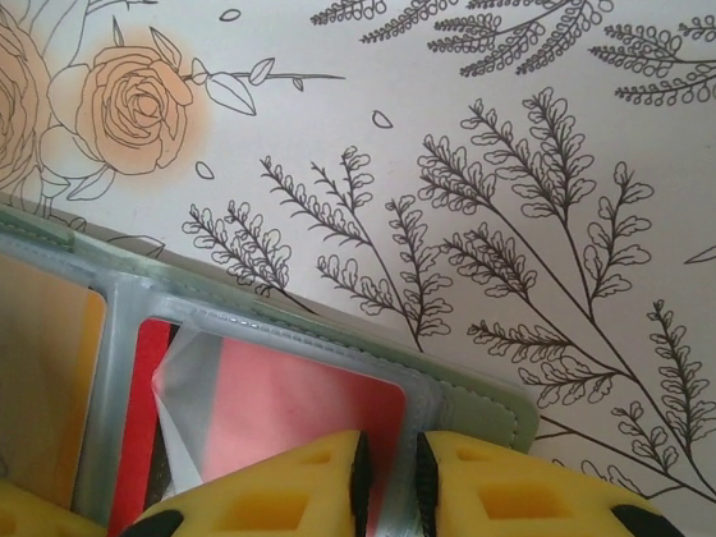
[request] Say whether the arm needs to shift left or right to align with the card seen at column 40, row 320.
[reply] left
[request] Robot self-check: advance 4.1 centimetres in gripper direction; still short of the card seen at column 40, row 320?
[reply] no
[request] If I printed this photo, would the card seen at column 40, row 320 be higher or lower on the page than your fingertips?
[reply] higher
